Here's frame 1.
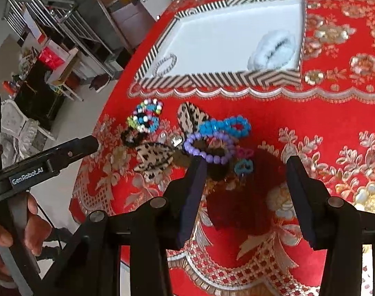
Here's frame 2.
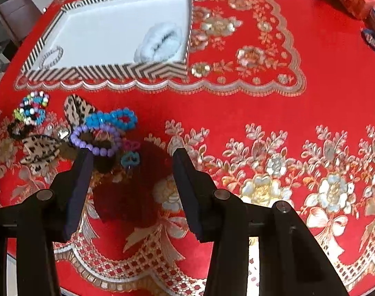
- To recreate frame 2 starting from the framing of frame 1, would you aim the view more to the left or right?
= right
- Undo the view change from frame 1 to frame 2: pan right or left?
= left
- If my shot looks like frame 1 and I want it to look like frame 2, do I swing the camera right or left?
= right
